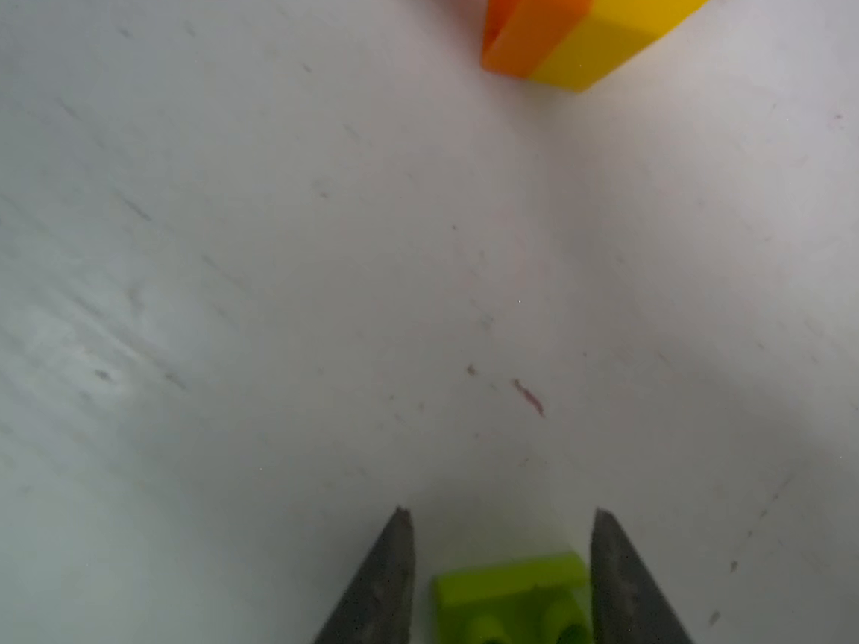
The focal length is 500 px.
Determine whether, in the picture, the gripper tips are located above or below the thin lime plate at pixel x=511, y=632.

above

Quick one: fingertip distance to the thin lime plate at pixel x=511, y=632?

1.6 centimeters

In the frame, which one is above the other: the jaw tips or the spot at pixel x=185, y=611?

the jaw tips

